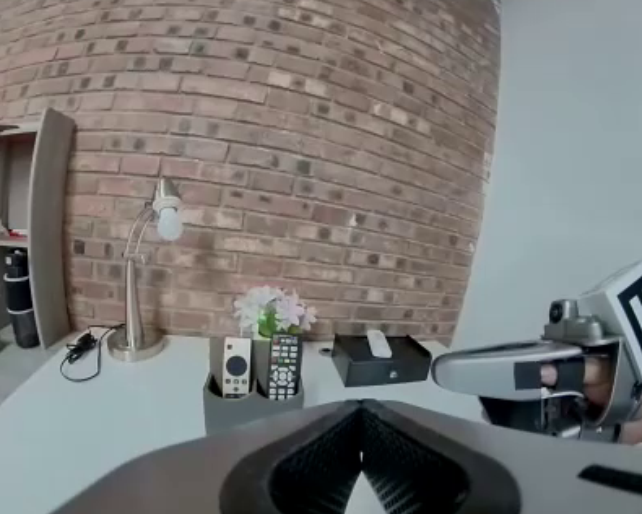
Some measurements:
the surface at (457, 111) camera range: 76.3 centimeters
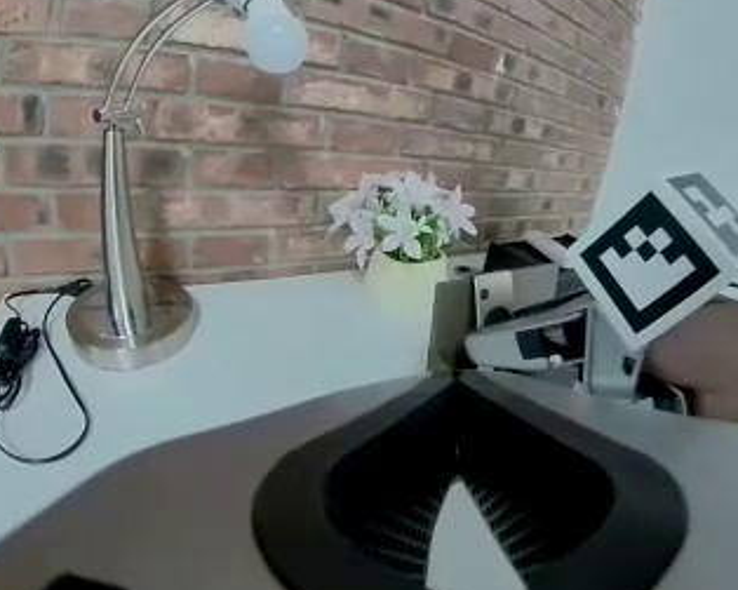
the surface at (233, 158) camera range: 45.1 centimeters
